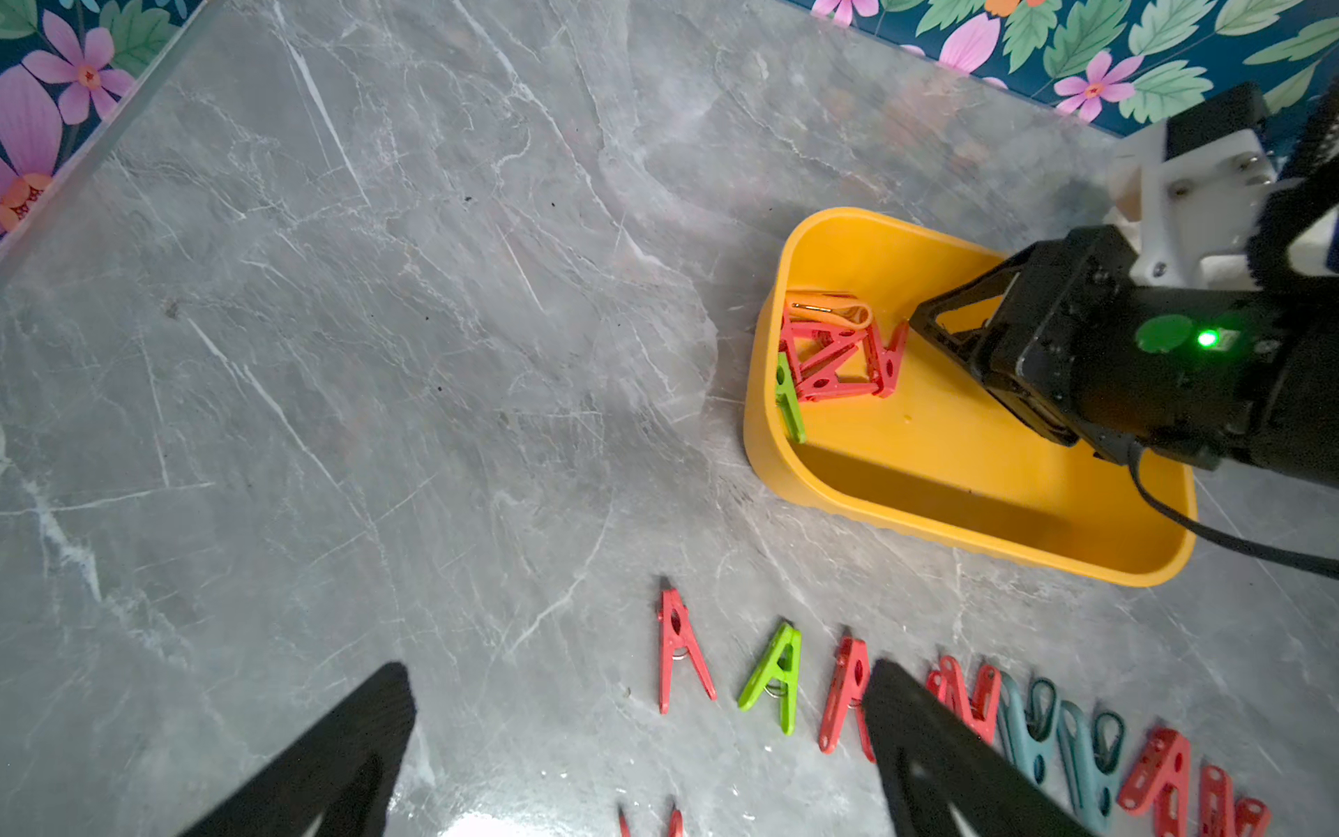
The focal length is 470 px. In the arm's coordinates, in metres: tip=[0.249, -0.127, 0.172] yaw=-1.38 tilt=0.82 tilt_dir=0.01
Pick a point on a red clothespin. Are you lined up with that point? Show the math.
Red clothespin: at (853, 658)
Spot straight below the gripper: (591, 629)
Error right in the image: about 0.141 m
Error up in the image: about -0.015 m
Image right, in the arm's axes = (cos(yaw), sin(yaw)) = (cos(-1.38), sin(-1.38)) = (0.190, -0.982)
Image up, in the arm's axes = (-sin(yaw), cos(yaw)) = (0.982, 0.190)
Move = error right * image right + error up * image up = 0.141 * (0.190, -0.982) + (-0.015) * (0.982, 0.190) = (0.012, -0.141) m
Goal = tip + move = (0.249, -0.127) + (0.012, -0.141) = (0.261, -0.268) m
Distance to move = sqrt(0.012^2 + (-0.141)^2) = 0.142 m
Lined up (within 0.02 m)? 0.142 >= 0.02, so no
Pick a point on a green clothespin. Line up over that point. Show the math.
Green clothespin: at (778, 667)
Spot straight below the gripper: (591, 629)
Error right in the image: about 0.099 m
Error up in the image: about -0.018 m
Image right, in the arm's axes = (cos(yaw), sin(yaw)) = (cos(-1.38), sin(-1.38)) = (0.190, -0.982)
Image up, in the arm's axes = (-sin(yaw), cos(yaw)) = (0.982, 0.190)
Move = error right * image right + error up * image up = 0.099 * (0.190, -0.982) + (-0.018) * (0.982, 0.190) = (0.001, -0.101) m
Goal = tip + move = (0.249, -0.127) + (0.001, -0.101) = (0.250, -0.228) m
Distance to move = sqrt(0.001^2 + (-0.101)^2) = 0.101 m
Lined up before the move (within 0.02 m)? 0.101 >= 0.02, so no
